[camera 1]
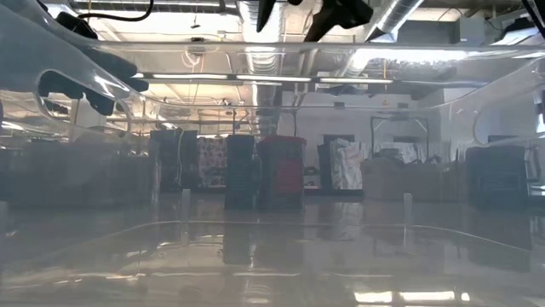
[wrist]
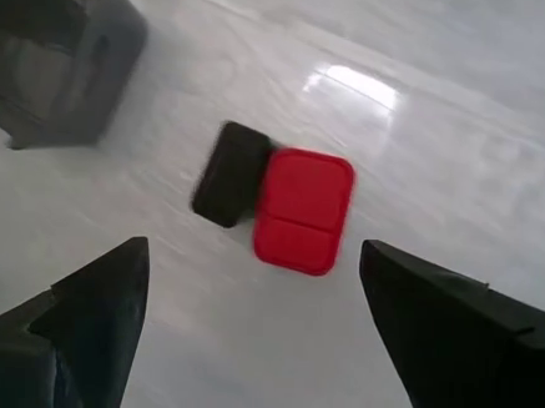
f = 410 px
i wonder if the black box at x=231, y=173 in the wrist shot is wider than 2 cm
Yes.

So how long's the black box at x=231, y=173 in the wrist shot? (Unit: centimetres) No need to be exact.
Maybe 6 cm.

